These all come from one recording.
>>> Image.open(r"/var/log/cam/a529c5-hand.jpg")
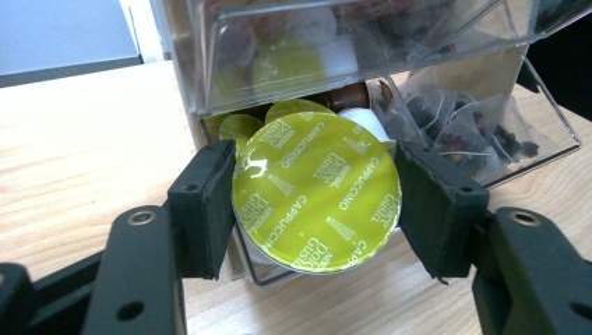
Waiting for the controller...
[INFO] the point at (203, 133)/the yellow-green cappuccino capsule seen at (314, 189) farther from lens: The point at (203, 133)
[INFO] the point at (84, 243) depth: 23.4 centimetres
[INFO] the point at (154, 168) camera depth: 29.3 centimetres
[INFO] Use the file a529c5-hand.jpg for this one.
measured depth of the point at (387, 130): 23.1 centimetres
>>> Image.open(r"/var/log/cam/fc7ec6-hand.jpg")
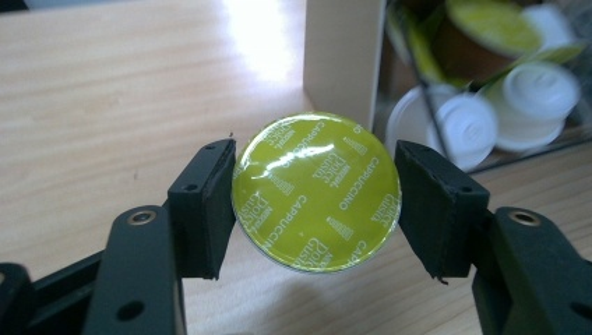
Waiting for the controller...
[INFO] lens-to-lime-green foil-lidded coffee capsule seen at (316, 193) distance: 8.2 centimetres
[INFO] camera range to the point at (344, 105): 20.1 centimetres
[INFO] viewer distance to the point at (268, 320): 16.0 centimetres
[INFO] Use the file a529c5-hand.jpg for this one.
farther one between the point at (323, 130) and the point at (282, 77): The point at (282, 77)
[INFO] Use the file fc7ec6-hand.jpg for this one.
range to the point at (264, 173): 8.3 centimetres
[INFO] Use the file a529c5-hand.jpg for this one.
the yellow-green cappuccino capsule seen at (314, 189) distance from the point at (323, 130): 1.9 centimetres
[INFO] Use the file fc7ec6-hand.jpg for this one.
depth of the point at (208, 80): 28.3 centimetres
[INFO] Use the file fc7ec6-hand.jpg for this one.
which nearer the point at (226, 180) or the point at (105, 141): The point at (226, 180)
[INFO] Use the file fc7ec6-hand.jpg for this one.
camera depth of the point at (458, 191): 7.2 centimetres
